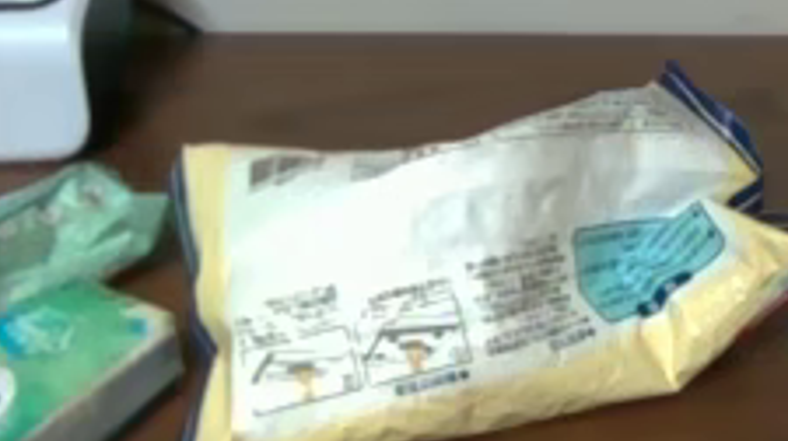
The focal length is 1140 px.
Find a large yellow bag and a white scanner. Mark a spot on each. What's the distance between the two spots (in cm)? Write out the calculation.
Large yellow bag: at (492, 281), depth ≈ 33.1 cm
White scanner: at (1, 26), depth ≈ 46.3 cm
Gap in the image plane ≈ 22.9 cm
Depth gap = 46.3 - 33.1 = 13.2 cm
Total distance = sqrt(gap in the image plane^2 + depth gap^2) = sqrt(22.9^2 + 13.2^2) = 26.4 cm
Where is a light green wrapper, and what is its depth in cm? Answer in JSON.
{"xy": [50, 236], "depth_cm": 39.2}
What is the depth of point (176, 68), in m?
0.571
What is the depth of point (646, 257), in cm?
35.0
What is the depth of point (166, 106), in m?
0.536
